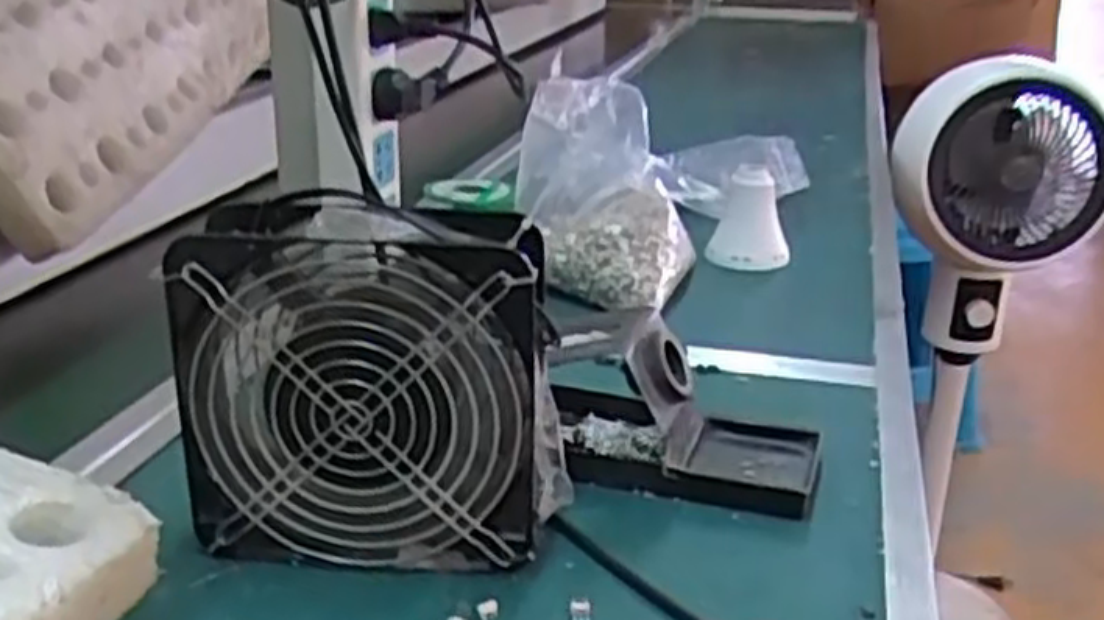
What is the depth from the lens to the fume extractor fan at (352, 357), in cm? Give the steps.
Edge pixels: (171, 343), (545, 343)
True span across the view ≈ 16.1 cm
Apparent span = 545 − 171 = 374 px
Focal length ≈ 1120 px
Distance from the camera = focal length × true span ÷ apparent span = 1120 × 16.1 ÷ 374 = 48.2 cm
